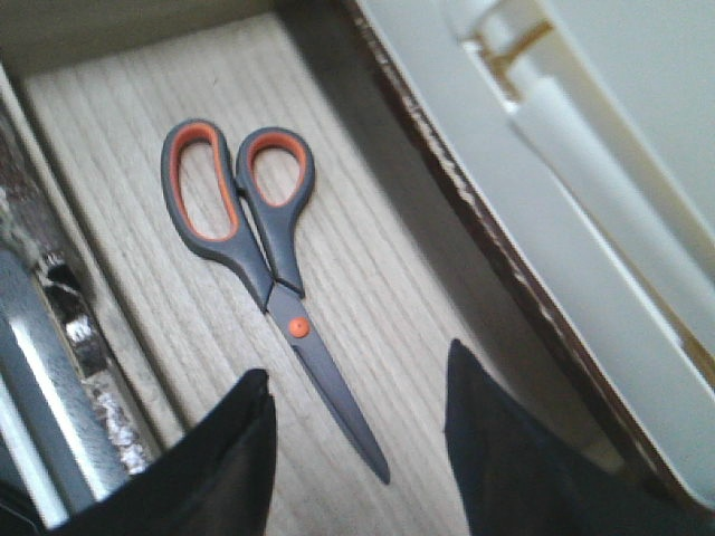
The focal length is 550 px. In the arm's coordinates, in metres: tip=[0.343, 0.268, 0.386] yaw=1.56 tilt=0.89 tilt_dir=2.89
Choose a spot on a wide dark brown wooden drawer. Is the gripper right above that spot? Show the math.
Wide dark brown wooden drawer: at (135, 223)
Where the gripper would land: (276, 485)
Offset right in the image ≈ -0.074 m
Offset up in the image ≈ 0.113 m
Image right, in the arm's axes = (cos(yaw), sin(yaw)) = (cos(1.56), sin(1.56)) = (0.011, 1.000)
Image up, in the arm's axes = (-sin(yaw), cos(yaw)) = (-1.000, 0.011)
Move = offset right · image right + offset up · image up = -0.074 · (0.011, 1.000) + 0.113 · (-1.000, 0.011) = (-0.114, -0.073) m
Goal = tip + move = (0.343, 0.268) + (-0.114, -0.073) = (0.229, 0.195) m
Length of the move = √((-0.114)² + (-0.073)²) = 0.135 m
Lined up (within 0.02 m)? 0.135 ≥ 0.02, so no
